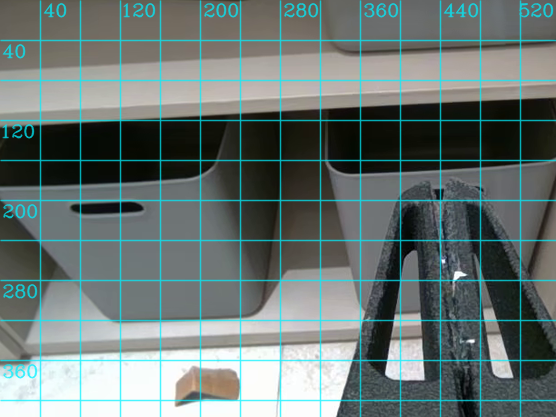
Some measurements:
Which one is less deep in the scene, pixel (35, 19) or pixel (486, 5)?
pixel (486, 5)
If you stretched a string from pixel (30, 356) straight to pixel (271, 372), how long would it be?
14.2 inches
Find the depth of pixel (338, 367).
32.7 inches
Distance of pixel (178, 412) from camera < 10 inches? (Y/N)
N
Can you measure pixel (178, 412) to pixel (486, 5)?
25.6 inches
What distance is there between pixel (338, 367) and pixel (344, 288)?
4.5 inches
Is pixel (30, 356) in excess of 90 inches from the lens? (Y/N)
N
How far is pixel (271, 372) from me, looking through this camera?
33.2 inches
